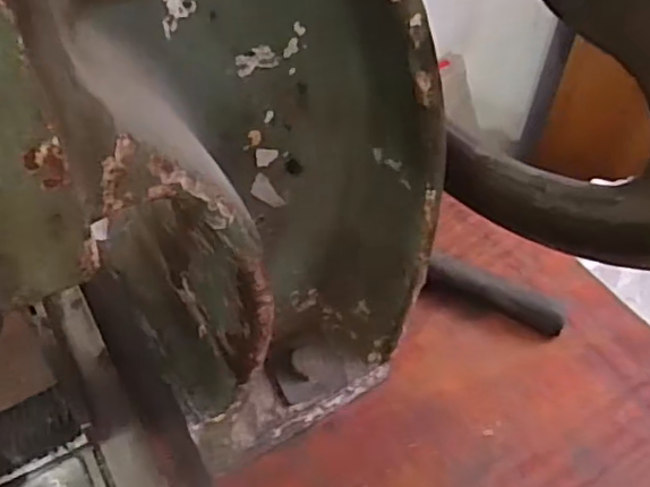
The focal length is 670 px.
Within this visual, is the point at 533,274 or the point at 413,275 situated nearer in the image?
the point at 413,275

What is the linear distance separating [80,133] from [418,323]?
323 mm

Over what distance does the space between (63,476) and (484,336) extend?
0.912 ft

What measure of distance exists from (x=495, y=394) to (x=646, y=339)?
113 millimetres

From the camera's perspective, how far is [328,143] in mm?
343

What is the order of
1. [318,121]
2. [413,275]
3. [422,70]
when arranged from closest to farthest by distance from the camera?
[422,70] → [318,121] → [413,275]

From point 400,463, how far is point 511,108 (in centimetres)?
71.4

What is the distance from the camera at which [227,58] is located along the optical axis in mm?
267

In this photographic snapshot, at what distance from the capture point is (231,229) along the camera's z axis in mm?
248

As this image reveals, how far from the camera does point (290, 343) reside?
1.359 ft

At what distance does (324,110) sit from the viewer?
32.2 cm

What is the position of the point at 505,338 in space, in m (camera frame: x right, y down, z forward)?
(0.117, 0.060, 0.463)

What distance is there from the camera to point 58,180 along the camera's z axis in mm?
161

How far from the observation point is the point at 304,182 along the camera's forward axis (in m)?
0.353

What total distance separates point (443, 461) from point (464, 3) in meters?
0.556

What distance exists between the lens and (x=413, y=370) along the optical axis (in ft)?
1.466

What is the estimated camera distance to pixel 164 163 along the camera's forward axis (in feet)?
0.678

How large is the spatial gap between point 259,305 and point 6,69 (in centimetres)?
17.8

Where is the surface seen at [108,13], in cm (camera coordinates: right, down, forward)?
(-7.4, -7.8, 21.7)

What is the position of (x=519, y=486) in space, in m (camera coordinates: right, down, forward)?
(0.108, 0.135, 0.404)

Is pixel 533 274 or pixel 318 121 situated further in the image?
pixel 533 274

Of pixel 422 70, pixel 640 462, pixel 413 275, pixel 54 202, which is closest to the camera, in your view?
pixel 54 202

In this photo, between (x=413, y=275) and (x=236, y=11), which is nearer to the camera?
(x=236, y=11)
